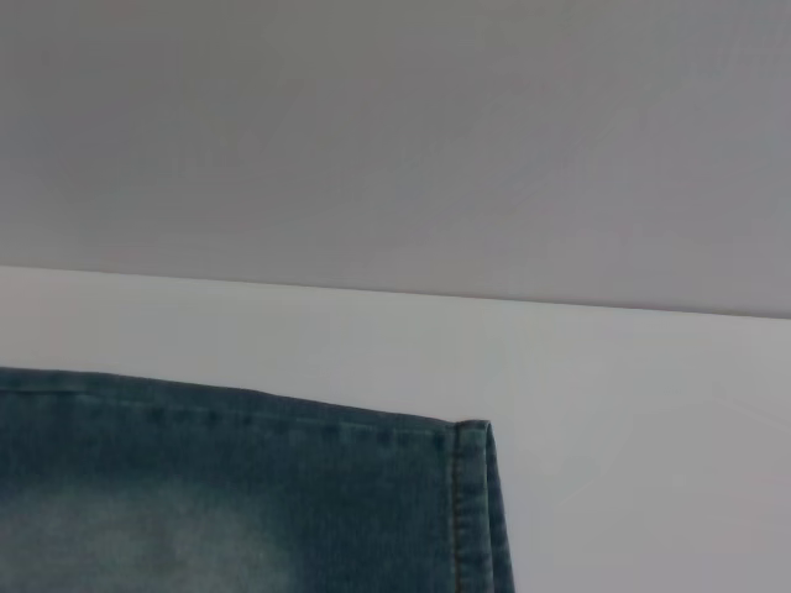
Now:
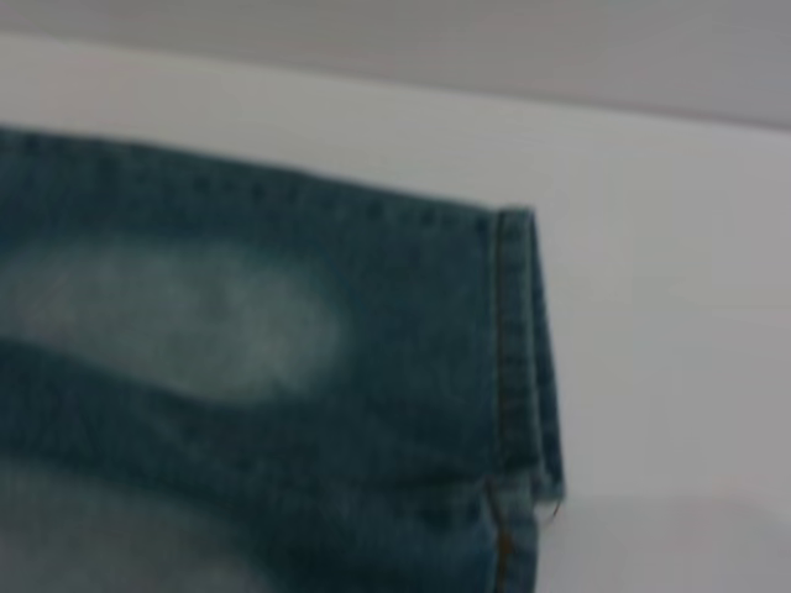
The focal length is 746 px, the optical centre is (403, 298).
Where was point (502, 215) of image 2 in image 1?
[459, 430]
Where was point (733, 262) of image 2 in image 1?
[697, 468]
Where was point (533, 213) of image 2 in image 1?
[489, 426]
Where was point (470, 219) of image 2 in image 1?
[427, 436]
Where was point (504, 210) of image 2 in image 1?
[461, 424]
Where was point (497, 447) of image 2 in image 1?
out of view
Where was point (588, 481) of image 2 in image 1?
out of view
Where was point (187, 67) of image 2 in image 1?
[150, 291]
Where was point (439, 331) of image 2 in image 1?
[395, 570]
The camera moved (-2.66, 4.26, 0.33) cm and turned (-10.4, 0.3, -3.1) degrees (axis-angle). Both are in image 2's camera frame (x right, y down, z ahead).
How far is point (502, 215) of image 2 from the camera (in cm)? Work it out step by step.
In image 1: (459, 430)
Lens distortion: small
Without the rotation = (459, 430) rotated by (10.4, -0.3, 3.1) degrees = (451, 296)
Shift in y = 296 - 215 = 81 px
Pixels from centre = 296 - 298 = -2 px
Depth = (focal length * move down - pixels from centre * move ahead) / shift = (746 * 4.26 - (-2) * 0.33) / 81 = (3177.96 - (-0.66)) / 81 = 3178.62 / 81 = 39.2 cm
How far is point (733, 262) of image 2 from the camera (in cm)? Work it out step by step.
In image 1: (697, 468)
Lens distortion: small
Without the rotation = (697, 468) rotated by (10.4, -0.3, 3.1) degrees = (679, 345)
Shift in y = 345 - 262 = 83 px
Pixels from centre = 345 - 298 = 47 px
Depth = (focal length * move down - pixels from centre * move ahead) / shift = (746 * 4.26 - 47 * 0.33) / 83 = (3177.96 - 15.51) / 83 = 3162.45 / 83 = 38.1 cm
